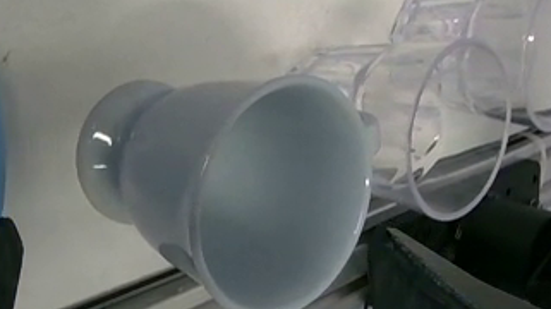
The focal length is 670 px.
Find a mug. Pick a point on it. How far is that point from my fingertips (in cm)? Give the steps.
Where the fingertips would meet: pixel (192, 239), depth ≈ 14.9 cm
Mug: pixel (242, 179), depth ≈ 28.5 cm
Ahead = object depth - fingertip depth = 28.5 - 14.9 = 13.6 cm
Right of the fingertips ≈ 1.6 cm
Down from the fingertips ≈ -0.9 cm
Total distance = √(ahead² + right² + down²) = √(13.6² + 1.6² + (-0.9)²) = 13.7 cm
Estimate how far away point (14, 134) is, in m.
0.27
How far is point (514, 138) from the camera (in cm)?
52.2
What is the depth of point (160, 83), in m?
0.31
